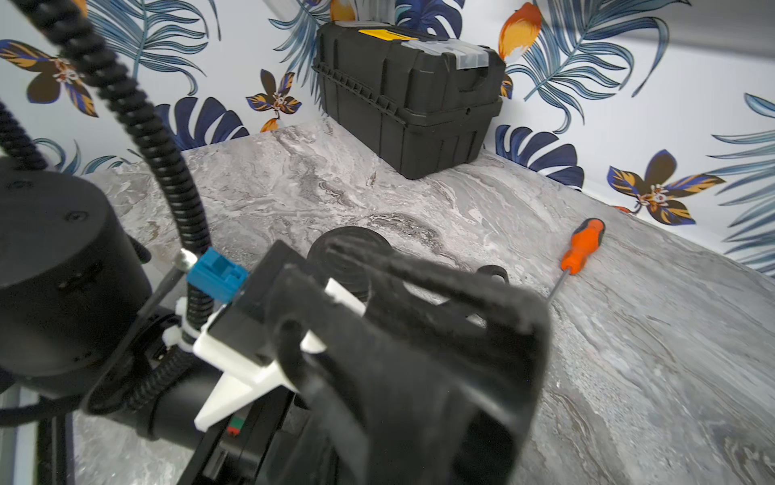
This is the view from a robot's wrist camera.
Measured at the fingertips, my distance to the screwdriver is 15.4 inches.
